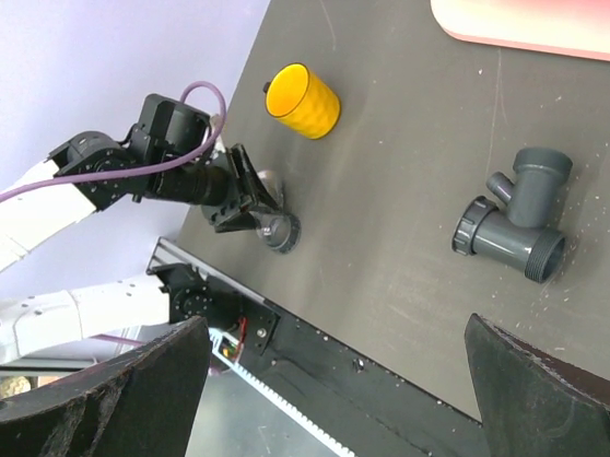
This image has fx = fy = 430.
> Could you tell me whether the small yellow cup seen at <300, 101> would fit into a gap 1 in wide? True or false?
False.
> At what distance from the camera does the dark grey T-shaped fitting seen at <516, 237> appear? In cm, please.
43.2 cm.
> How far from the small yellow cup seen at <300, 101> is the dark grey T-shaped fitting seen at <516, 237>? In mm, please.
368 mm.
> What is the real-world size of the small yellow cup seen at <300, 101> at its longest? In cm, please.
11.7 cm.
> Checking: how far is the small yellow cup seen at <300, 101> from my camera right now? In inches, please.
24.2 in.
